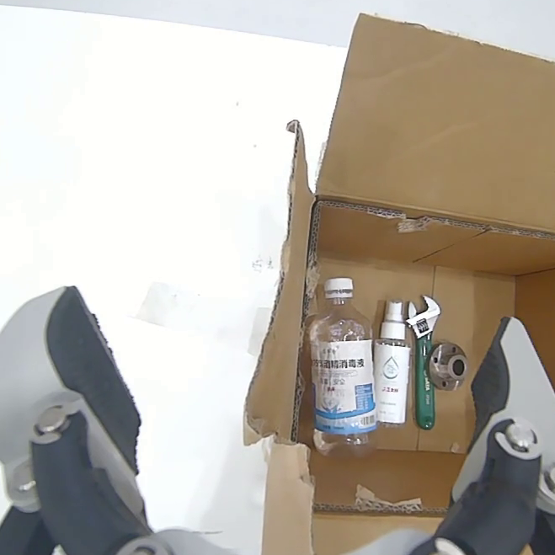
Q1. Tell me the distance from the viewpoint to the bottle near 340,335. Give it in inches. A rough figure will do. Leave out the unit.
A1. 16

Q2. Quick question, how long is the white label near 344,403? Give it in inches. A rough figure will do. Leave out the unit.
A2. 4

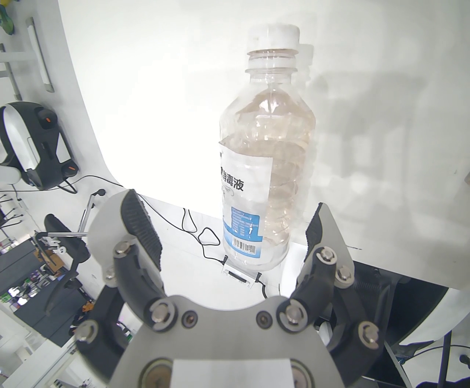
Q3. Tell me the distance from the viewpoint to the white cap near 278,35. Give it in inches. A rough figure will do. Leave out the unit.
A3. 3

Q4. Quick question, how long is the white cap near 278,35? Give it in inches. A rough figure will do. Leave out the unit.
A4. 1

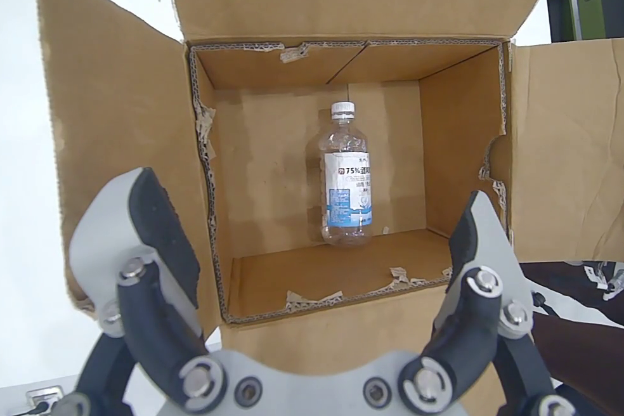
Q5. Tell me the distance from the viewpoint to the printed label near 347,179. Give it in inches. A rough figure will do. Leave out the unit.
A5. 14

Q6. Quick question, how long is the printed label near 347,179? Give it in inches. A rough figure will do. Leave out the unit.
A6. 4

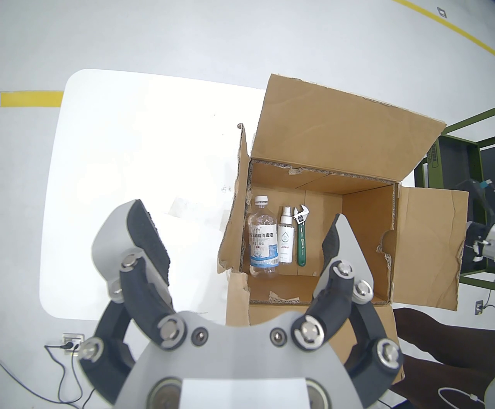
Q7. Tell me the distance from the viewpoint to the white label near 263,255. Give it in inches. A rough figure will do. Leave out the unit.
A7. 15

